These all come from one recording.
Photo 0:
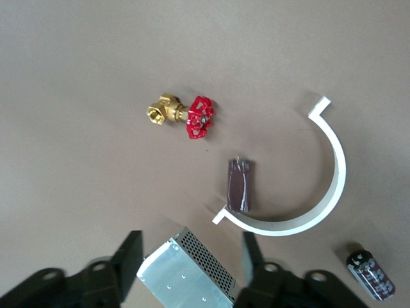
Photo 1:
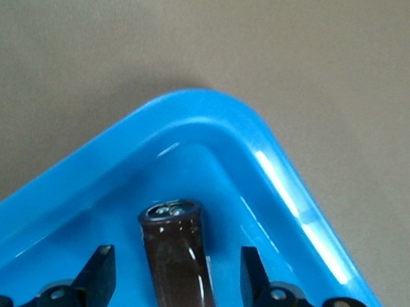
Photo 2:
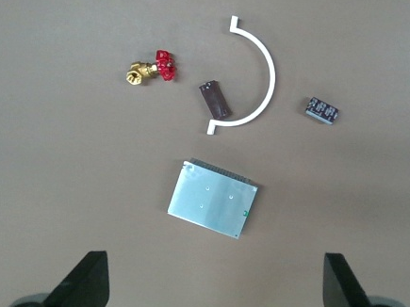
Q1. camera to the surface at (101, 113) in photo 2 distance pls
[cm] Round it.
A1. About 66 cm.

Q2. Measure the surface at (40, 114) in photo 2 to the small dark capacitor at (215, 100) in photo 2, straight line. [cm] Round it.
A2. Somewhere around 32 cm.

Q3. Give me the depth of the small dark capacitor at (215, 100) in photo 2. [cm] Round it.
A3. Maybe 61 cm.

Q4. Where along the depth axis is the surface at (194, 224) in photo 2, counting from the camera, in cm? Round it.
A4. The depth is 68 cm.

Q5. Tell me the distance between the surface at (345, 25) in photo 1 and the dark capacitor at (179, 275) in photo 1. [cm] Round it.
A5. Roughly 14 cm.

